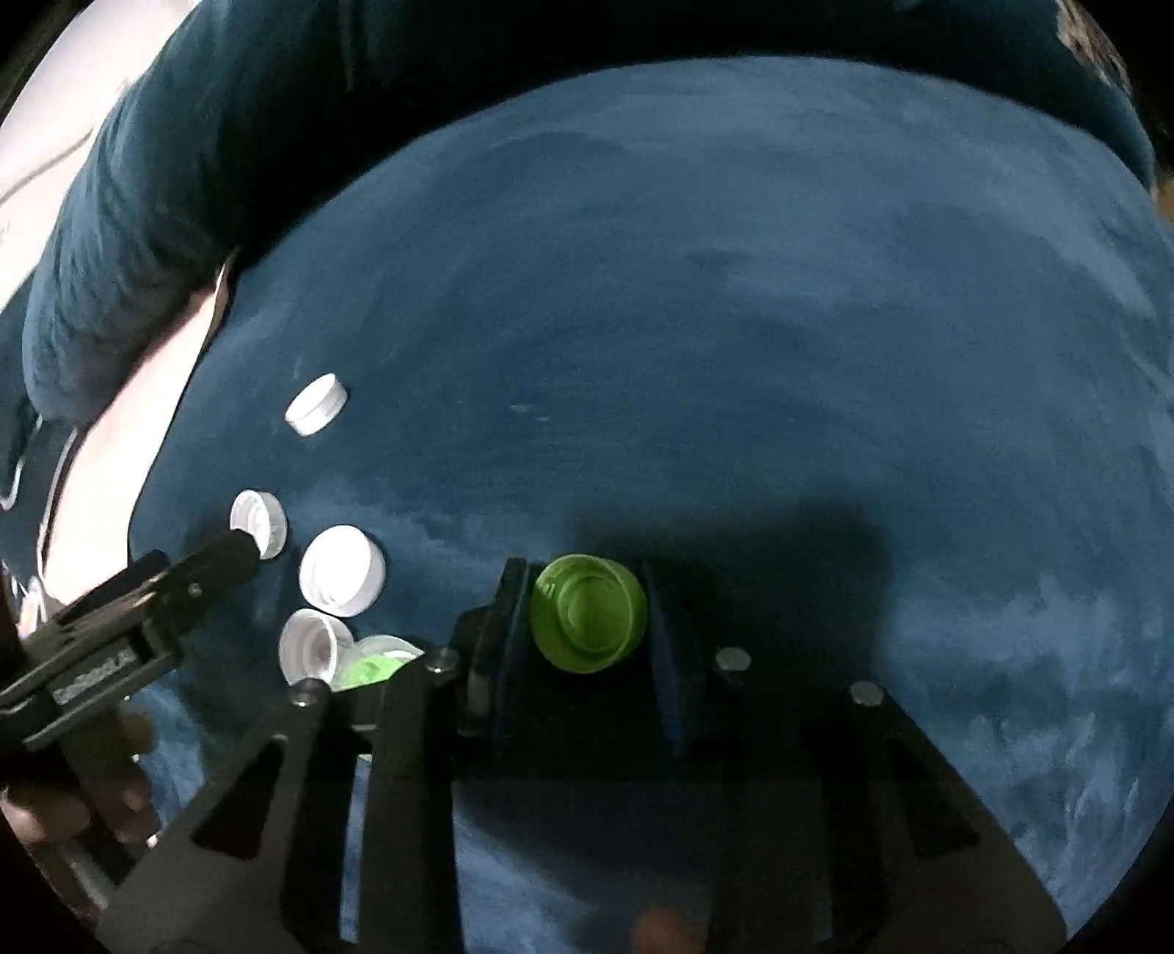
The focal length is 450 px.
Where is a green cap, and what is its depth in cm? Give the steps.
Position in the image: (588, 613)
Edge pixels: (585, 675), (591, 555)
Span in pixels = √((591 − 585)² + (675 − 555)²) = 120 px
Actual span ≈ 3.0 cm
Distance from the camera = focal length × actual span / span in pixels = 450 × 3.0 / 120 = 11.2 cm
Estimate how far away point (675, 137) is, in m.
0.182
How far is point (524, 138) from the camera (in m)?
0.226
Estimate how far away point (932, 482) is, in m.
0.101
